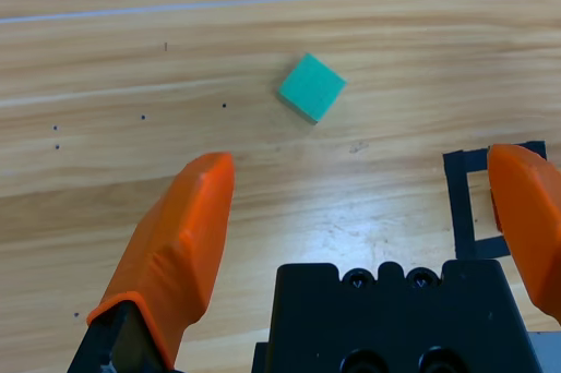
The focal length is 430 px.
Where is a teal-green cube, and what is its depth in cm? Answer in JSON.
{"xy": [312, 87], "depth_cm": 33.9}
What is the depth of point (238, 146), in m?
0.370
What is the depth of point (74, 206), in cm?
35.0
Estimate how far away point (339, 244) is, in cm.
37.8
